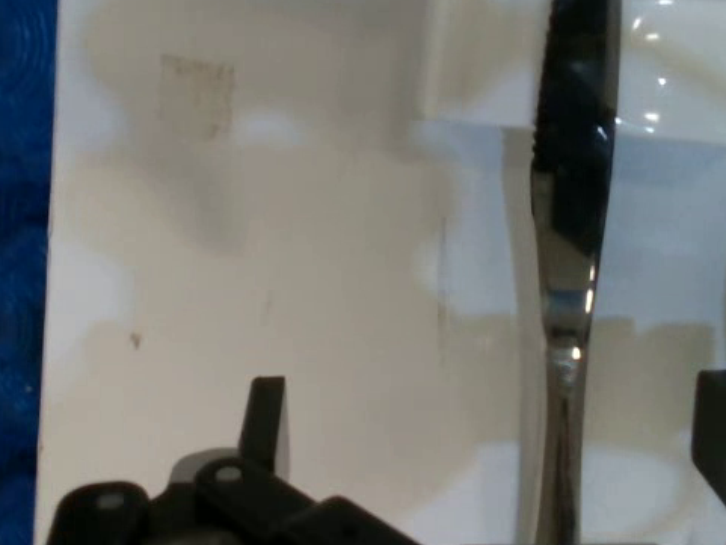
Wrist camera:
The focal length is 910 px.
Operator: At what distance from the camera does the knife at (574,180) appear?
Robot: 21.1 cm
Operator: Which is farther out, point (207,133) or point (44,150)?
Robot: point (44,150)
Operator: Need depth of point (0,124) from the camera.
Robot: 46.6 cm
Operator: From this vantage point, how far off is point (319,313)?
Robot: 24.6 cm
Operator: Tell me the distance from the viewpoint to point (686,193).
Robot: 22.7 cm
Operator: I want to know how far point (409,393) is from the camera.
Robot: 25.1 cm
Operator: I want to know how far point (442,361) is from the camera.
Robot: 24.7 cm
